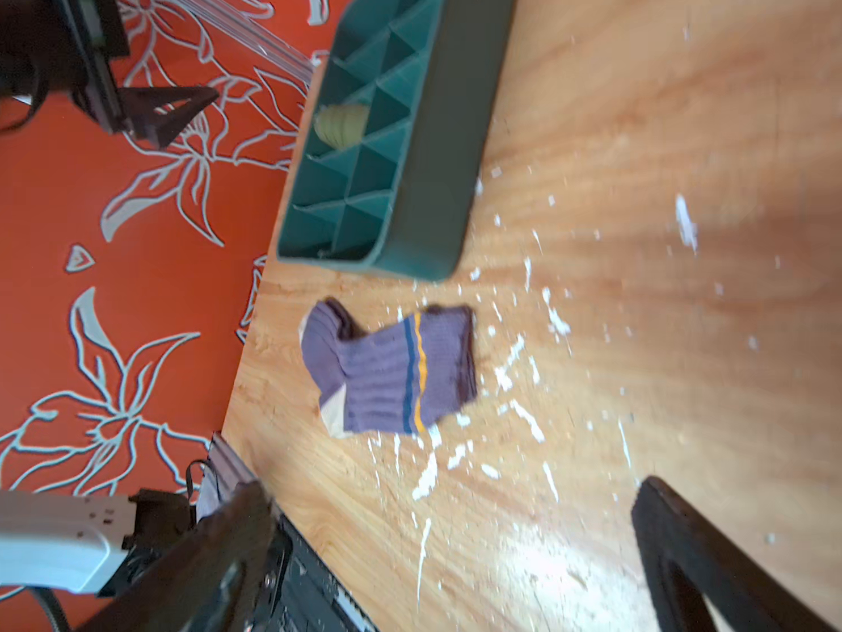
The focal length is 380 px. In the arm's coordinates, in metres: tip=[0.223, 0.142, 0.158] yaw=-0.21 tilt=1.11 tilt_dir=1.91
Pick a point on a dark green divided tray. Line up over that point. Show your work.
Dark green divided tray: at (441, 55)
Spot straight below the gripper: (662, 475)
Error right in the image ≈ -0.082 m
Error up in the image ≈ 0.283 m
Image right, in the arm's axes = (cos(yaw), sin(yaw)) = (cos(-0.21), sin(-0.21)) = (0.978, -0.208)
Image up, in the arm's axes = (-sin(yaw), cos(yaw)) = (0.208, 0.978)
Move = error right · image right + error up · image up = -0.082 · (0.978, -0.208) + 0.283 · (0.208, 0.978) = (-0.021, 0.294) m
Goal = tip + move = (0.223, 0.142) + (-0.021, 0.294) = (0.202, 0.436) m
Length of the move = √((-0.021)² + 0.294²) = 0.295 m
Lined up to begin with (within 0.02 m)? 0.295 ≥ 0.02, so no
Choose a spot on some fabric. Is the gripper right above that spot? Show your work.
Fabric: at (392, 380)
Spot straight below the gripper: (662, 475)
Error right in the image ≈ -0.213 m
Error up in the image ≈ 0.067 m
Image right, in the arm's axes = (cos(yaw), sin(yaw)) = (cos(-0.21), sin(-0.21)) = (0.978, -0.208)
Image up, in the arm's axes = (-sin(yaw), cos(yaw)) = (0.208, 0.978)
Move = error right · image right + error up · image up = -0.213 · (0.978, -0.208) + 0.067 · (0.208, 0.978) = (-0.194, 0.110) m
Goal = tip + move = (0.223, 0.142) + (-0.194, 0.110) = (0.029, 0.252) m
Length of the move = √((-0.194)² + 0.110²) = 0.223 m
Lined up (within 0.02 m)? 0.223 ≥ 0.02, so no
